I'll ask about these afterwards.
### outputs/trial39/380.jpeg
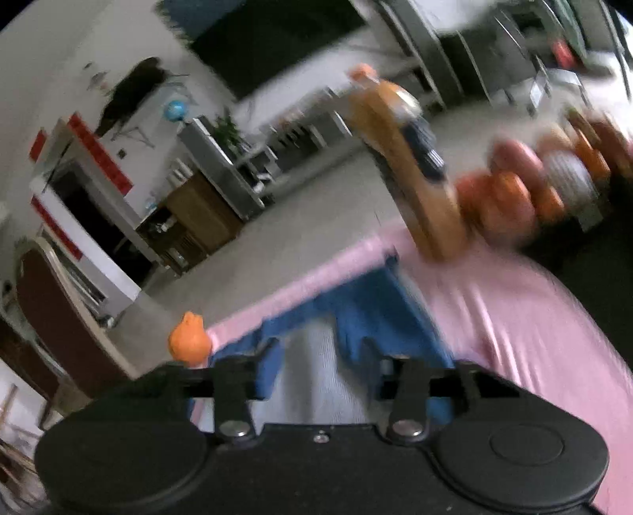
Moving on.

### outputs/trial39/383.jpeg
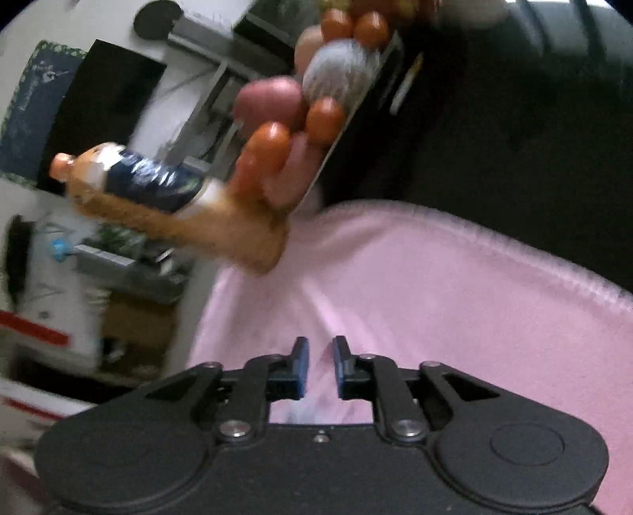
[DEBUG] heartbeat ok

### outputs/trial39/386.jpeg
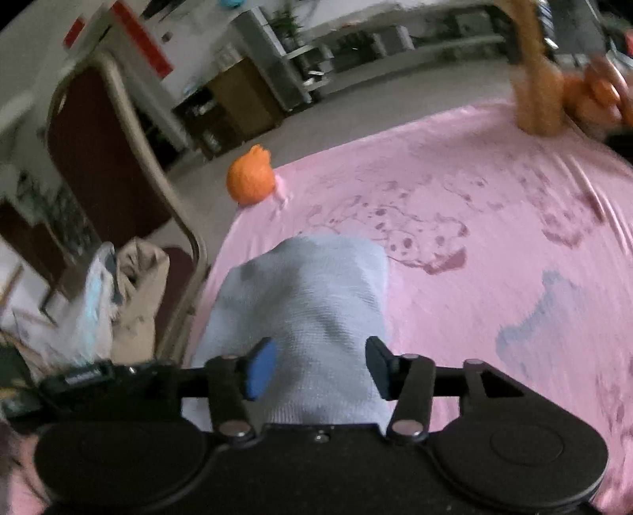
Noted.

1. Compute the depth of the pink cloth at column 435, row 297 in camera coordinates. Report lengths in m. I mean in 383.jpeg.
~0.17 m.
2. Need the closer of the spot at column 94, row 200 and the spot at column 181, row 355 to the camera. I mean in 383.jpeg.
The spot at column 94, row 200.
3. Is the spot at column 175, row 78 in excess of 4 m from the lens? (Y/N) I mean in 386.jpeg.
N.
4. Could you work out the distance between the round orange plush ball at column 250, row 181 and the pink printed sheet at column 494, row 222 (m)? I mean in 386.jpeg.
~0.41 m.
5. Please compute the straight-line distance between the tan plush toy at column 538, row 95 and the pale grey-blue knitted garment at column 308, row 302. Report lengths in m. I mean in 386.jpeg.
~0.43 m.
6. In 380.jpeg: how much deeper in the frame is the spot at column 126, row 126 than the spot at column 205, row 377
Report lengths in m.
~1.85 m.
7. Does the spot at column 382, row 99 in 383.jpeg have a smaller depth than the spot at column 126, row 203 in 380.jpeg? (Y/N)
Y.
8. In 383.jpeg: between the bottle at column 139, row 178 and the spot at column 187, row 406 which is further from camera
The bottle at column 139, row 178.
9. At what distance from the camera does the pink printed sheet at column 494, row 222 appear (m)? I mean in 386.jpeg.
~0.29 m.
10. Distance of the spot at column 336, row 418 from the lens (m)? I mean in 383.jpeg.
~0.20 m.
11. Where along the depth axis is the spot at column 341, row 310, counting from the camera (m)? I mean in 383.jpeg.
~0.23 m.
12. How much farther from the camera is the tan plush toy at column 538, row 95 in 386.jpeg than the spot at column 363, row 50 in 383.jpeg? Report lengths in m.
0.08 m.
